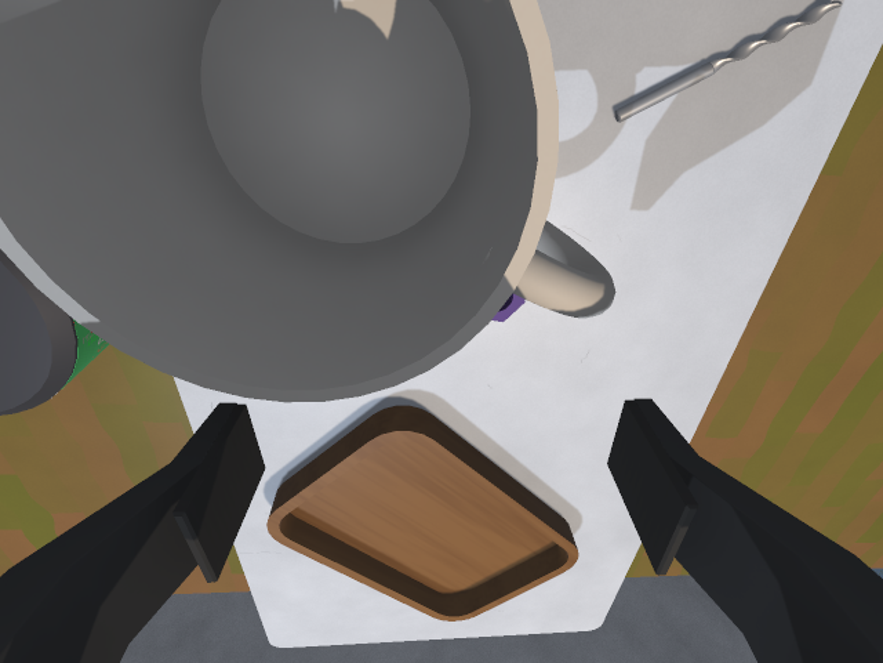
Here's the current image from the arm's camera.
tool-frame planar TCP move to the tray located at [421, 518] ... Left: 0.9 cm, then down: 12.9 cm.
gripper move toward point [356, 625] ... Left: 5.6 cm, then down: 24.6 cm, then forward: 7.1 cm.
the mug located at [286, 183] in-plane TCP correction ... Left: 4.7 cm, then up: 4.7 cm.
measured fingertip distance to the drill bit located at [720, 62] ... 13.6 cm.
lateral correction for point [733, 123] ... Right.
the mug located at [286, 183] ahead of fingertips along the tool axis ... 6.3 cm.
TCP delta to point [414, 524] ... Left: 1.2 cm, then down: 13.3 cm, then forward: 6.8 cm.
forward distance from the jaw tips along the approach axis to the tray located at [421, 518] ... 6.9 cm.
